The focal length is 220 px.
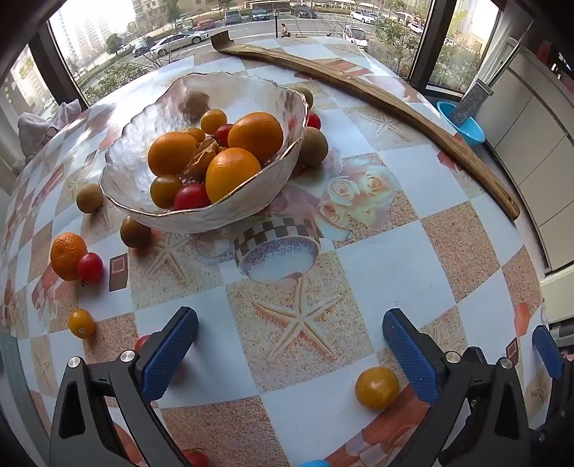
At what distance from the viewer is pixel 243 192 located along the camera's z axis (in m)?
0.087

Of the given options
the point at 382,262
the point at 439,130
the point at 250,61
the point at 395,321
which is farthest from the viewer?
the point at 250,61

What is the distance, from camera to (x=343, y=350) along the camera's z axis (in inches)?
4.17

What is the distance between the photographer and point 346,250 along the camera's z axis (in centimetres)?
12.6

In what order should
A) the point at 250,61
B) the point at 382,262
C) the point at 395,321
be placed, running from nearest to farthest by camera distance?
the point at 395,321
the point at 382,262
the point at 250,61

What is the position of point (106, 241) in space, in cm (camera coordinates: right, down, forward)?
(-14.3, -0.3, 13.0)

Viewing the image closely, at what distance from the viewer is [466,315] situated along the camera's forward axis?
10.8cm

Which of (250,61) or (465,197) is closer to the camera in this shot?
(465,197)

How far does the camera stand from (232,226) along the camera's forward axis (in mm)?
132

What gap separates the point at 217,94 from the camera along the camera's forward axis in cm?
13.7

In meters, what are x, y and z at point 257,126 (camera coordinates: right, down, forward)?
(-0.019, -0.071, 0.118)

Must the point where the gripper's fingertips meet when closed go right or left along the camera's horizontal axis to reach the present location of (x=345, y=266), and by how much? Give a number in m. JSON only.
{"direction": "right", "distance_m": 0.032}

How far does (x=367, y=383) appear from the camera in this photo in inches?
3.48

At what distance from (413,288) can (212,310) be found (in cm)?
11.8

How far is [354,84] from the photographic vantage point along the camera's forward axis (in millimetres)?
173

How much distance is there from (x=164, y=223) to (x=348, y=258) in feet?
0.324

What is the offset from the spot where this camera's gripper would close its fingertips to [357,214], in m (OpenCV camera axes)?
(0.044, -0.054, 0.004)

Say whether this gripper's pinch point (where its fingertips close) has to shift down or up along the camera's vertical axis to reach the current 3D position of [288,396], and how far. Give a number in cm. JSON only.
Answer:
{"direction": "down", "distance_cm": 4.4}

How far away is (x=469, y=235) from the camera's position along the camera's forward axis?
0.129 m

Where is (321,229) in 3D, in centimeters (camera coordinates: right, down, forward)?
(1.9, -0.9, 13.1)

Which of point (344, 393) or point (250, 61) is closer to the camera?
point (344, 393)

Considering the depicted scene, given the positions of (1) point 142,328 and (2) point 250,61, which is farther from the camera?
(2) point 250,61

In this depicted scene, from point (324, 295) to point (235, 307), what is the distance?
0.160 feet

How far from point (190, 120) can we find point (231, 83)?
4.8cm

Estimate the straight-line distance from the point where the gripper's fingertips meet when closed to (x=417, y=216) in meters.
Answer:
0.105

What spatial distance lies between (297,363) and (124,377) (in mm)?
83

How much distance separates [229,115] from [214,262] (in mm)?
114
